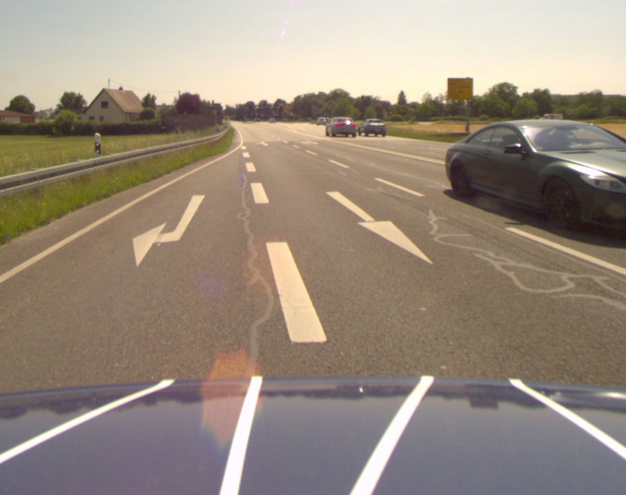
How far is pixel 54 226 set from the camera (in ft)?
26.1

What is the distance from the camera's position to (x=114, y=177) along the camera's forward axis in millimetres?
11263

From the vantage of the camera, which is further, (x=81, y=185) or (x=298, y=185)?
(x=298, y=185)

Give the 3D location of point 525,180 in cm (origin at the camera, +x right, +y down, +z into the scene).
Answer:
(305, -101, 771)

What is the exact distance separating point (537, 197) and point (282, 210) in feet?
13.6

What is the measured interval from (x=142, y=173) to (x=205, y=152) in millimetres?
7869

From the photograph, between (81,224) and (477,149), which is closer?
(81,224)

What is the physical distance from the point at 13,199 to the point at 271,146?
2187cm

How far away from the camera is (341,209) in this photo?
9.45 m

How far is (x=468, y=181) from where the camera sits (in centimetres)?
933

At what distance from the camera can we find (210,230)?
25.4 feet

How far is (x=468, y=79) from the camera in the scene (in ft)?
137

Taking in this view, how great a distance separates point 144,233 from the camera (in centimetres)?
766

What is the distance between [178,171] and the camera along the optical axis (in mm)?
15937

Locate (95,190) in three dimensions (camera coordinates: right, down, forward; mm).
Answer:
(-4683, -1150, 10430)

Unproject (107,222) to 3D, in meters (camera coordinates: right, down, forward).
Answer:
(-3.59, -0.40, 8.57)

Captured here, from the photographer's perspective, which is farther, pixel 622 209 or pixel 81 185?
pixel 81 185

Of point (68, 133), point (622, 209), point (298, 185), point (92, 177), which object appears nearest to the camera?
point (622, 209)

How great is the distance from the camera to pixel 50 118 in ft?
233

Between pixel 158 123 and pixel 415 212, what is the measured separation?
65.8 m

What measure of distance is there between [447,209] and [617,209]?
8.50 feet

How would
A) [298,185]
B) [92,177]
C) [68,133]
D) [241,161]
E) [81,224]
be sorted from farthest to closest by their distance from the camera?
[68,133] > [241,161] > [298,185] > [92,177] > [81,224]

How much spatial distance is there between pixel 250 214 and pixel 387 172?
738 cm
